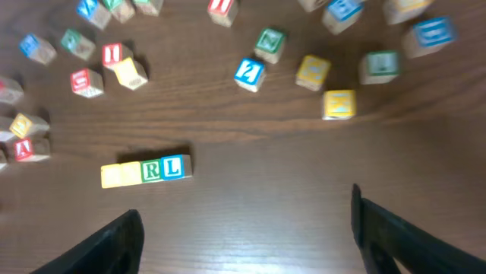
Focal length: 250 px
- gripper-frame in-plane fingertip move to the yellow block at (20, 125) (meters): 0.34 to the left, 0.07 down
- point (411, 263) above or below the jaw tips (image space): below
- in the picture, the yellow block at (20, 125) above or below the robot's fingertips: above
